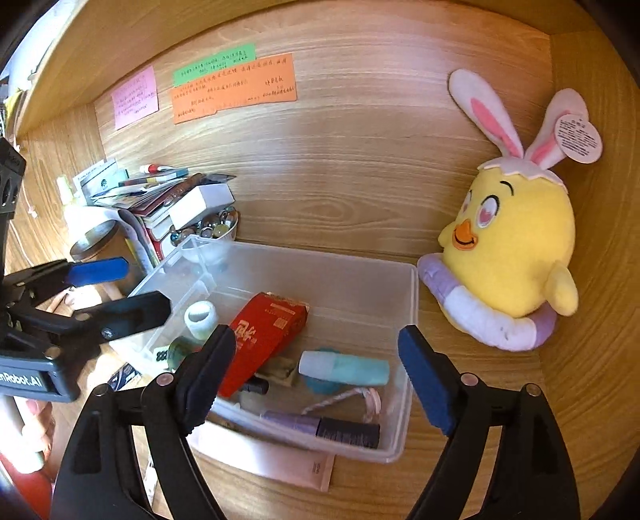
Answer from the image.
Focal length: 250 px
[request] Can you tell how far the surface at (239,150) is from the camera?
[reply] 30.8 cm
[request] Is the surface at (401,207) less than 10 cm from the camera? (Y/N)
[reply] N
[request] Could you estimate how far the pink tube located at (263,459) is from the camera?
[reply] 14.4 cm
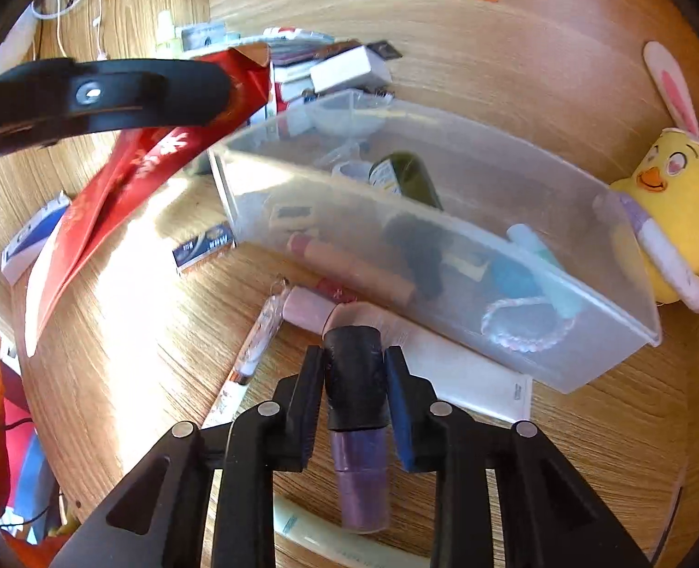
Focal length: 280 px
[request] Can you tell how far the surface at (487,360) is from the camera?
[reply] 13.5 cm
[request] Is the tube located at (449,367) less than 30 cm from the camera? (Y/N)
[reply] Y
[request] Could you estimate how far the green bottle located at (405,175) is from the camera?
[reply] 16.6 cm
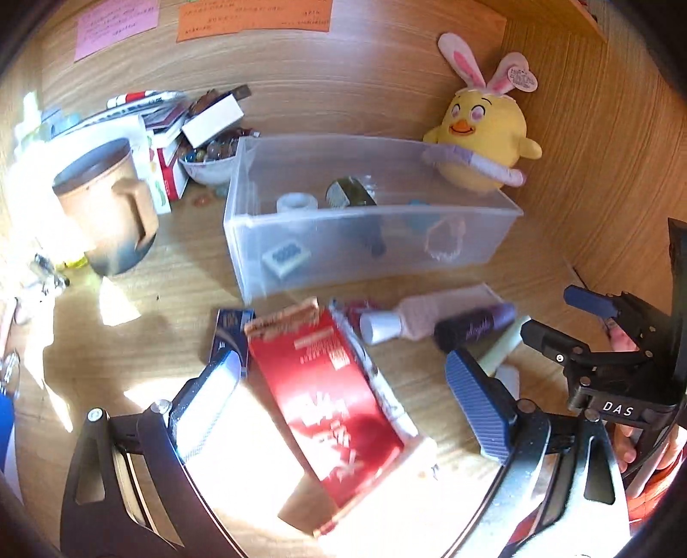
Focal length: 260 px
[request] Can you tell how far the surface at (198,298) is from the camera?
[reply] 19.2 cm
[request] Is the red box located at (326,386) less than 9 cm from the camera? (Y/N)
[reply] N
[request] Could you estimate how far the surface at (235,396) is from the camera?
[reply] 14.6 cm
